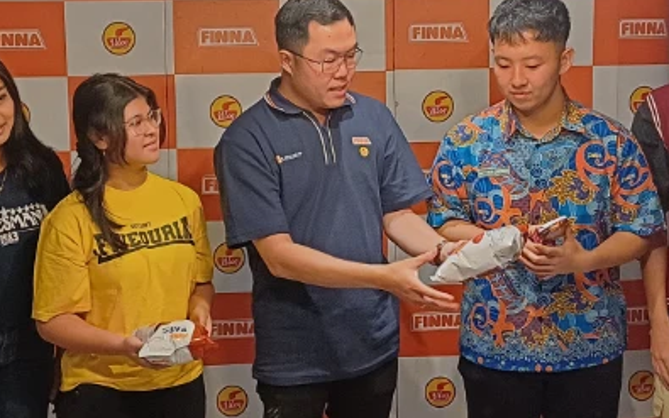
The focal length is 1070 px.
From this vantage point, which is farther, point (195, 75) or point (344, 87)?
point (195, 75)

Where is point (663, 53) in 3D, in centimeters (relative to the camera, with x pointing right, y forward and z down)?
(91, 295, -43)

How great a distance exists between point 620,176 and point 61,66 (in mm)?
1464

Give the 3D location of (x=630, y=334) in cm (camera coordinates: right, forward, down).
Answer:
(85, 304, 36)

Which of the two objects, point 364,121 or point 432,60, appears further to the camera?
point 432,60

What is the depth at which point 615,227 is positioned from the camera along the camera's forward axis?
95.4 inches

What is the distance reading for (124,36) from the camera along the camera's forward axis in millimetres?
2842

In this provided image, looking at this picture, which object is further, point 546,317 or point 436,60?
point 436,60

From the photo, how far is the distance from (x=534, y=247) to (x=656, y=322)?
46 cm

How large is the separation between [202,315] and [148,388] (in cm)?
20

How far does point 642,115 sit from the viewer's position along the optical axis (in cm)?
255

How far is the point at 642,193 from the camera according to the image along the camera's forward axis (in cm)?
240

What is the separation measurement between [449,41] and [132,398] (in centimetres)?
131

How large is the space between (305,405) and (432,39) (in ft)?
3.56

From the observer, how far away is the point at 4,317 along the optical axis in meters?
2.31

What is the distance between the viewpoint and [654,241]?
8.18 ft

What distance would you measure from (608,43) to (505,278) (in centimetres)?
88

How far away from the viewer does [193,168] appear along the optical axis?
2.91 m

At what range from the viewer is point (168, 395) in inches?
90.9

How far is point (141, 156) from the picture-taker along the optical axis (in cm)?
230

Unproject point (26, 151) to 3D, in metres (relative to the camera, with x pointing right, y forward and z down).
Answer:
(-0.68, 2.36, -0.13)
